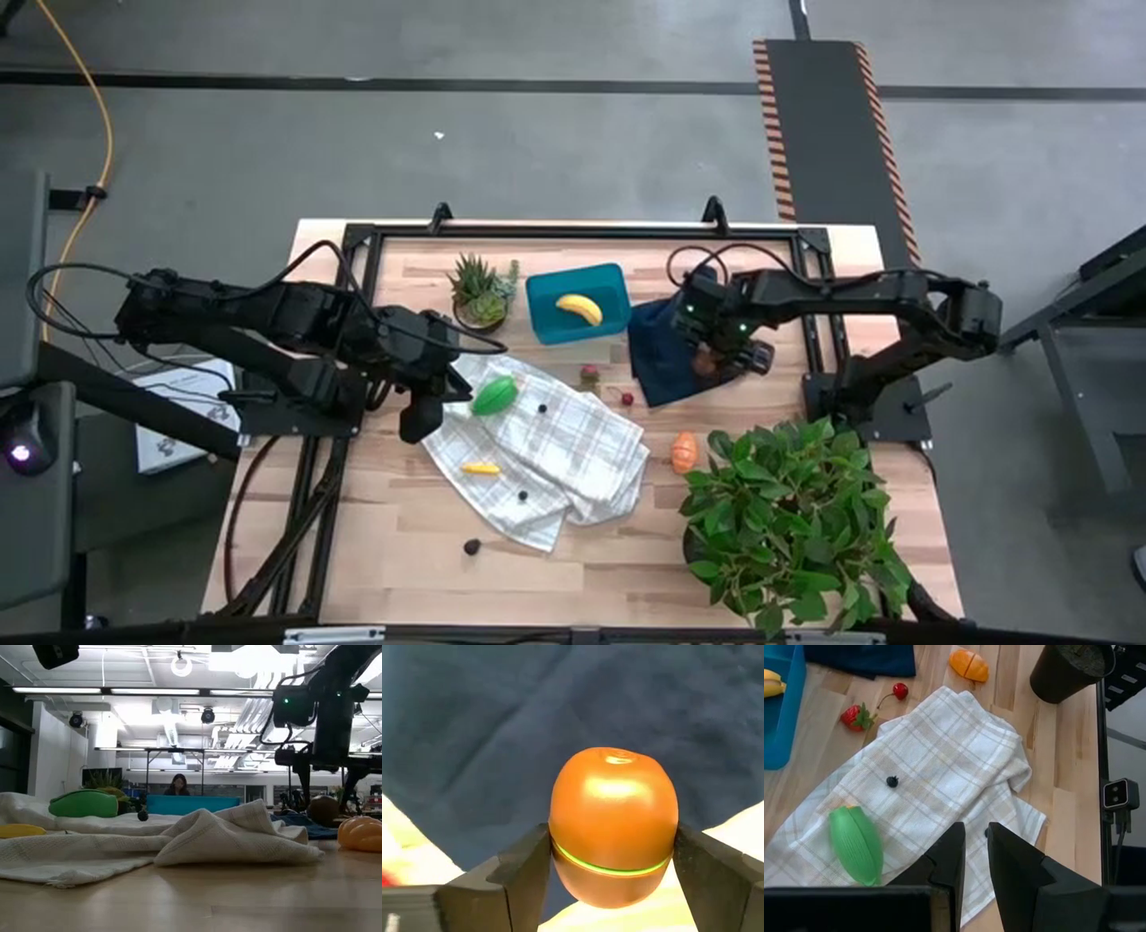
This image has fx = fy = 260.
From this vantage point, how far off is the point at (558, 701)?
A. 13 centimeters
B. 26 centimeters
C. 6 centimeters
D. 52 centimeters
A
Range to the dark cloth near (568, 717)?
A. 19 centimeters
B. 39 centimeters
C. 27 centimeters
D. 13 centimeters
D
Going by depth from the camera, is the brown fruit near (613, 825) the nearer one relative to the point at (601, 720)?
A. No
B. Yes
B
